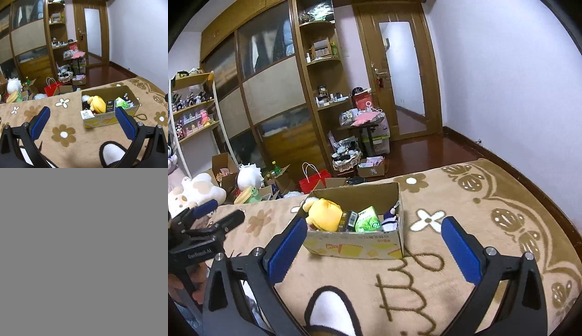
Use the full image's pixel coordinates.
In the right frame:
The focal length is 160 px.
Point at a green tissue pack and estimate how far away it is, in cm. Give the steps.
Position in the image: (368, 219)
Endpoints: (354, 226), (378, 216)
Span in pixels = sqrt((378 - 354)^2 + (226 - 216)^2) = 26 px
Physical span: about 5.3 cm
Depth = focal length * physical span / span in pixels = 160 * 5.3 / 26 = 32.6 cm
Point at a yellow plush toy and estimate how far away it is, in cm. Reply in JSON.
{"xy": [325, 214], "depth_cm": 33.7}
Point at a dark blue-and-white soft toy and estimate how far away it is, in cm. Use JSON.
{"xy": [391, 219], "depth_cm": 33.0}
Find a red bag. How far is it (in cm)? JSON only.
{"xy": [314, 181], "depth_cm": 102.0}
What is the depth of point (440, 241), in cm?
31.5
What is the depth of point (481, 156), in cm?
140.2
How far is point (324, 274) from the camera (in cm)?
30.3
